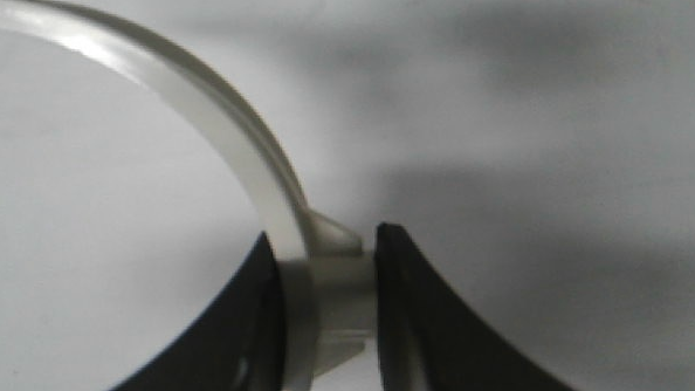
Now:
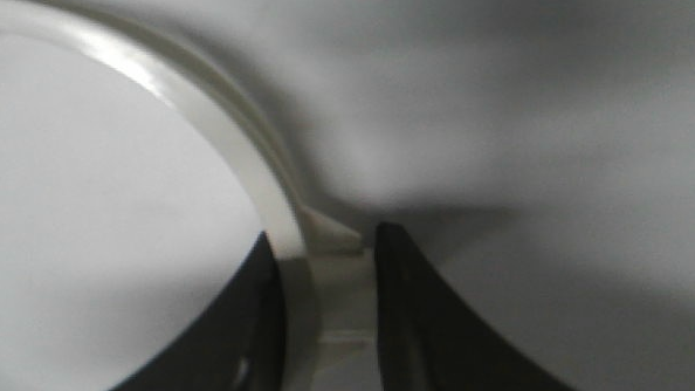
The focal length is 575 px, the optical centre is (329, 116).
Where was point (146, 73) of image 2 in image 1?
moved
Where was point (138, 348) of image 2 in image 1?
out of view
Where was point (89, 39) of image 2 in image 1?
moved
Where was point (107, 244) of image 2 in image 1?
out of view
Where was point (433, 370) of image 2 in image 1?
on the gripper
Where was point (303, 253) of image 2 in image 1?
moved
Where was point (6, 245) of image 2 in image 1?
out of view
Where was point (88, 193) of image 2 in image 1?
out of view
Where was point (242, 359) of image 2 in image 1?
on the gripper
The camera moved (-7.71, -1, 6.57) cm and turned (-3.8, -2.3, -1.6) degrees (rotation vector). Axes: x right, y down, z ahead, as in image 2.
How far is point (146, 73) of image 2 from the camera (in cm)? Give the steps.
In image 1: it moved, so can't triangulate
Depth ≈ 9.7 cm
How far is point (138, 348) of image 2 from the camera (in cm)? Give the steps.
In image 1: out of view, so can't triangulate
Depth ≈ 12.7 cm
